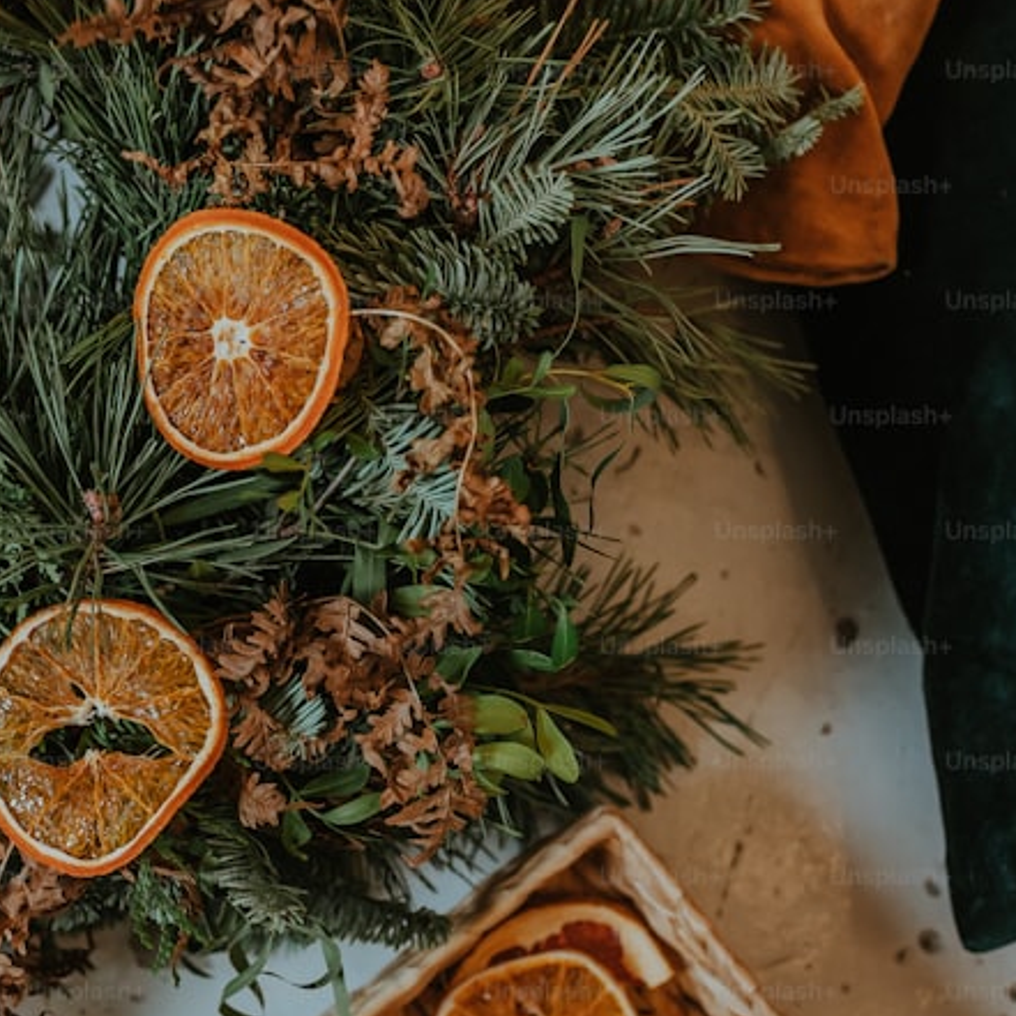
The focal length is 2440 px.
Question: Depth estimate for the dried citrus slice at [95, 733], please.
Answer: About 63.2 cm from the camera.

